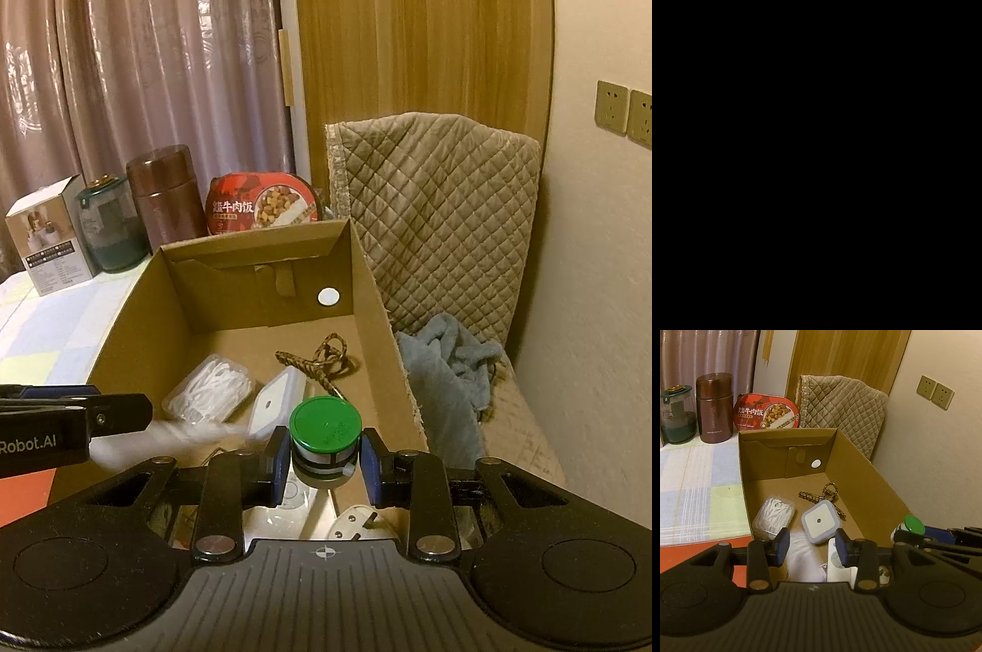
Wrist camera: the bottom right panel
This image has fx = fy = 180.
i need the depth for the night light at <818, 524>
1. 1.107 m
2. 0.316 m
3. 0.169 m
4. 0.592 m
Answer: 2
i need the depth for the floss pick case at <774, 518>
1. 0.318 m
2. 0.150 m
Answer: 1
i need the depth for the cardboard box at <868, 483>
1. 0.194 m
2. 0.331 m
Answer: 2
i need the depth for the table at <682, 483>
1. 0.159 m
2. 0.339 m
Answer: 2
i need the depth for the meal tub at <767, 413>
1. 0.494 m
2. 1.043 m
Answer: 1
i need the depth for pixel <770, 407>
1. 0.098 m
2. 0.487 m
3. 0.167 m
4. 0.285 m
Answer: 2
